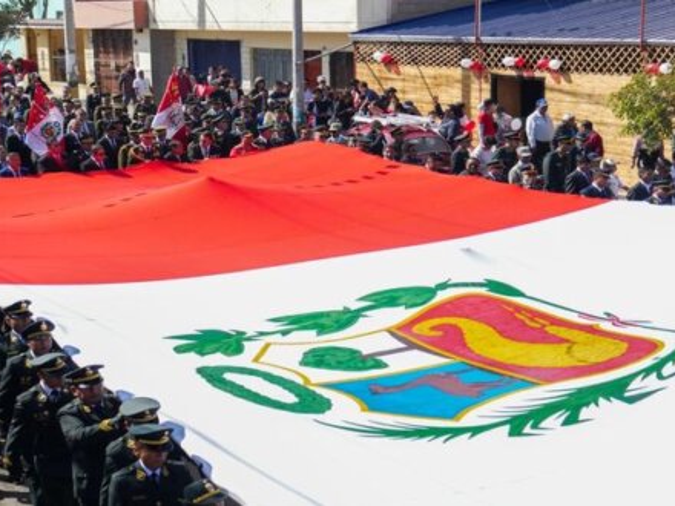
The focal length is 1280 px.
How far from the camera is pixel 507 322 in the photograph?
27.0 ft

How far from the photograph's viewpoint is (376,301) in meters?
8.86

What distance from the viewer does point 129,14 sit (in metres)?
31.8

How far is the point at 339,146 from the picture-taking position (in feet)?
46.1

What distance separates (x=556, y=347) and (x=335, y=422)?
1.76m

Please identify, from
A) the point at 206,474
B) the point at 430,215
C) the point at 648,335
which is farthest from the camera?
the point at 430,215

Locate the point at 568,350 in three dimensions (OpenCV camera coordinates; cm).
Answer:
(139, 59, 772)

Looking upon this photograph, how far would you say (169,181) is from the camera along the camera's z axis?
12.9 meters

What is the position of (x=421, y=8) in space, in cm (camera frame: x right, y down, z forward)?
(165, -484, 2528)

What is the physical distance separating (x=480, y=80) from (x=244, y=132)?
559 centimetres

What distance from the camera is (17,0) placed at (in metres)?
38.0

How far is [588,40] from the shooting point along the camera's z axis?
19.0 m

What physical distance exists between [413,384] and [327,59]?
19.7m

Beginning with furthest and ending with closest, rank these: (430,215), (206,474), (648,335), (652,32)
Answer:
(652,32) → (430,215) → (648,335) → (206,474)

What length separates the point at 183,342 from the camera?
792 cm

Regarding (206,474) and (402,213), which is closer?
(206,474)

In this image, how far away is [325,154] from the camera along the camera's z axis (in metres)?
13.8

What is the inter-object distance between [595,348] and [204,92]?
1650 cm

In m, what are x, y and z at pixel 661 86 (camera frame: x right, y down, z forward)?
(3.65, -1.87, 14.44)

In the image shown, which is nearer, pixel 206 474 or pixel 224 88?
pixel 206 474

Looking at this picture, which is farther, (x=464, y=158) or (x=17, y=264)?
(x=464, y=158)

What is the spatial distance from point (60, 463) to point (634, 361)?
3468 mm

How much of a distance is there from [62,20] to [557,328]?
29274 mm
